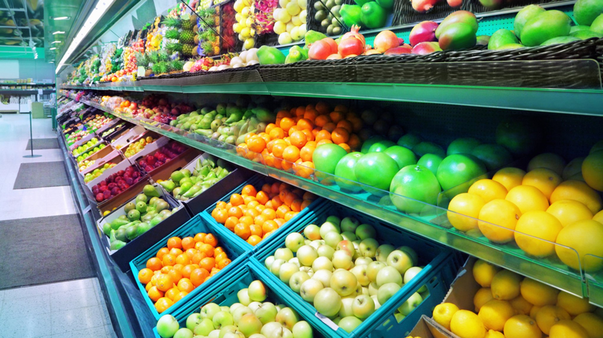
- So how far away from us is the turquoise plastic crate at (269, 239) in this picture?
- 1.78 meters
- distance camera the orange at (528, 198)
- 1.04 meters
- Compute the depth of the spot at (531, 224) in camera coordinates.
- 0.95 meters
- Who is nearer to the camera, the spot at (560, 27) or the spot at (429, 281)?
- the spot at (560, 27)
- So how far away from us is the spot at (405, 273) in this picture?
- 1.44 meters
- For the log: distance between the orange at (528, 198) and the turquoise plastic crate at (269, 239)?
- 0.98 meters
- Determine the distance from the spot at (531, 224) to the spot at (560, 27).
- 0.44 meters
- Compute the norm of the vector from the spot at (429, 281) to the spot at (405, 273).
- 0.09 meters
